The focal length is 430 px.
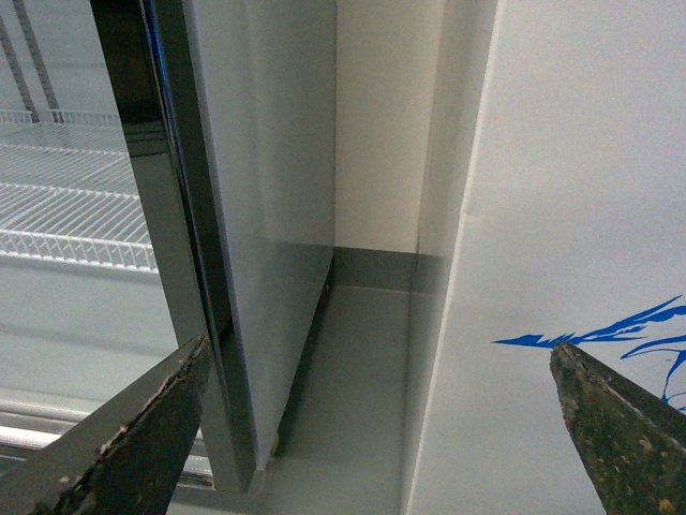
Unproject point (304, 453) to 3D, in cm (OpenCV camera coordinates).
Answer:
(-5.3, 26.7, 60.0)

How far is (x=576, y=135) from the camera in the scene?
8.21 inches

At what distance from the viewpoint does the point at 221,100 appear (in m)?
0.296

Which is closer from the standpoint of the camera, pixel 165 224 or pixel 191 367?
pixel 191 367

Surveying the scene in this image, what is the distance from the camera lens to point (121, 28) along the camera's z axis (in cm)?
22.3

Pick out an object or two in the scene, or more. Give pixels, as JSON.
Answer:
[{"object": "grey-white upright cabinet", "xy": [269, 161]}]

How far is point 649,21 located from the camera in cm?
17.9

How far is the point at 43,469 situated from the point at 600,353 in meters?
0.310

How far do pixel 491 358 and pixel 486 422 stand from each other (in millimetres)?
69

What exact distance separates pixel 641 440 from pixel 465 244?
0.603 feet

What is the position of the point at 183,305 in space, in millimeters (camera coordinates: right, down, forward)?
(-123, 32, 330)

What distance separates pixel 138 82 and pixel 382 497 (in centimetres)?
53.6

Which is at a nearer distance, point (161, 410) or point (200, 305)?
point (161, 410)

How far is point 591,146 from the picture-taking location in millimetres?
211

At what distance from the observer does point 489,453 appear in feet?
1.168

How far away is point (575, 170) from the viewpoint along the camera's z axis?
0.218 metres

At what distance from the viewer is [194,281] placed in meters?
0.315

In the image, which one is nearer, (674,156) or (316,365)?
(674,156)
